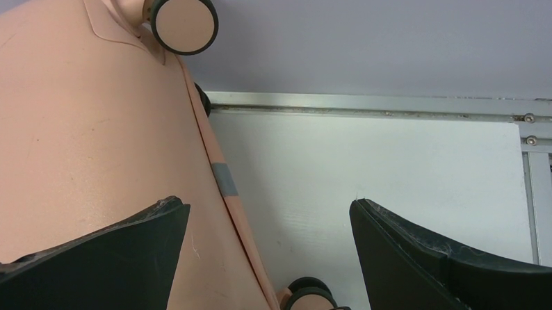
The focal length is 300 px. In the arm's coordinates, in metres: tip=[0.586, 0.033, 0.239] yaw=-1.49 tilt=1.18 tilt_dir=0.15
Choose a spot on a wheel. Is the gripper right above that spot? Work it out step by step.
Wheel: at (184, 19)
Spot straight below the gripper: (300, 237)
Offset right in the picture ≈ -0.076 m
Offset up in the picture ≈ 0.160 m
Picture right, in the arm's axes = (cos(yaw), sin(yaw)) = (cos(-1.49), sin(-1.49)) = (0.081, -0.997)
Picture up, in the arm's axes = (-sin(yaw), cos(yaw)) = (0.997, 0.081)
Move = offset right · picture right + offset up · picture up = -0.076 · (0.081, -0.997) + 0.160 · (0.997, 0.081) = (0.153, 0.089) m
Goal = tip + move = (0.586, 0.033) + (0.153, 0.089) = (0.739, 0.122) m
Distance to move = √(0.153² + 0.089²) = 0.177 m
Lined up (within 0.02 m)? 0.177 ≥ 0.02, so no
